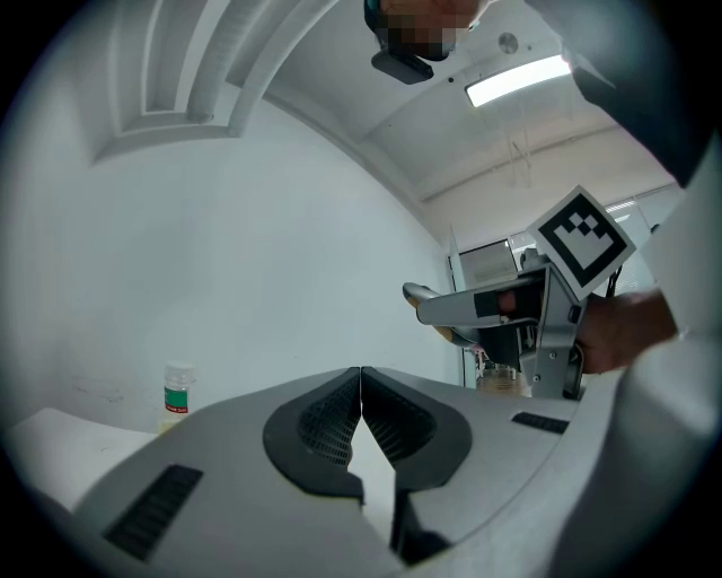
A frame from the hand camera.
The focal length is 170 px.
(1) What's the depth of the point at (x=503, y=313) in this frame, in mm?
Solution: Around 111 mm.
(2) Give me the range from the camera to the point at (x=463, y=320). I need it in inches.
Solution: About 5 in.
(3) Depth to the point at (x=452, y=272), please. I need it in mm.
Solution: About 2468 mm from the camera.
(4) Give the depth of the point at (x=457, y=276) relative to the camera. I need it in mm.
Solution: Depth: 2267 mm.
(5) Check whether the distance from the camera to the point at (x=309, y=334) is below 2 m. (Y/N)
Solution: Y
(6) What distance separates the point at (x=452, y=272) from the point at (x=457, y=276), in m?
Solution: Straight line: 0.22 m.
